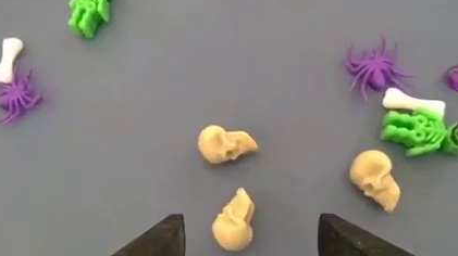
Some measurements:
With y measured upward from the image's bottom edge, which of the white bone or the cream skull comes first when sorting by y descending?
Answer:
The white bone
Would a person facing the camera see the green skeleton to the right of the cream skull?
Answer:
No
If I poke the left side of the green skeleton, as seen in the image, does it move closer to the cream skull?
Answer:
No
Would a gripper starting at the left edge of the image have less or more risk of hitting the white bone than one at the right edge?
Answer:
Less
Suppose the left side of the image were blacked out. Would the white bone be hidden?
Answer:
No
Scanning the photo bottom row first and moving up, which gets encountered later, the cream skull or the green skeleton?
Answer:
The green skeleton
